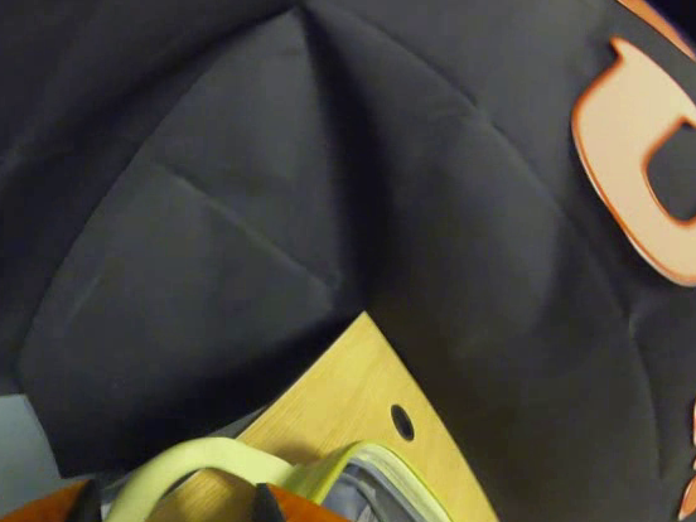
Input: How far away from the viewer does pixel [462, 138] sit? In metres, please. Just the number.
Output: 0.534
Input: How far away from the viewer does pixel [470, 332] sit? In metres, please. Just the number.
Output: 0.602
Input: How far away from the viewer does pixel [325, 206] sit? In metres, please. Just the number.
Output: 0.625
Input: How far away from the viewer does pixel [349, 487] sit? In metres, please. Just the number.
Output: 0.304
Input: How far away from the viewer does pixel [526, 295] sit? In metres, please. Just the number.
Output: 0.560
Input: How far away from the viewer does pixel [455, 365] sit? In metres, please. Just the number.
Output: 0.622
